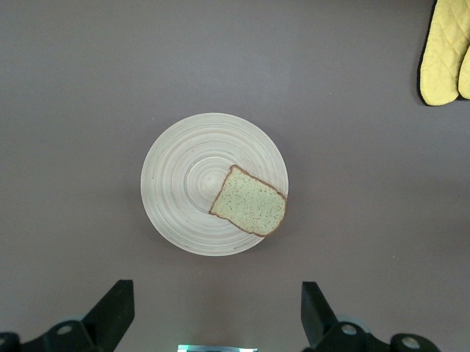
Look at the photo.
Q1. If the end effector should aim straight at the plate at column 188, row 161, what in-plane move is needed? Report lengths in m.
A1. 0.092 m to the left, 0.061 m up

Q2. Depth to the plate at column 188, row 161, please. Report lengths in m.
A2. 0.593 m

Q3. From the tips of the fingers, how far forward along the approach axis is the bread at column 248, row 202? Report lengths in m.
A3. 0.421 m

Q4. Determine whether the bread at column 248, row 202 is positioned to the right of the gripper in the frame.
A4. yes

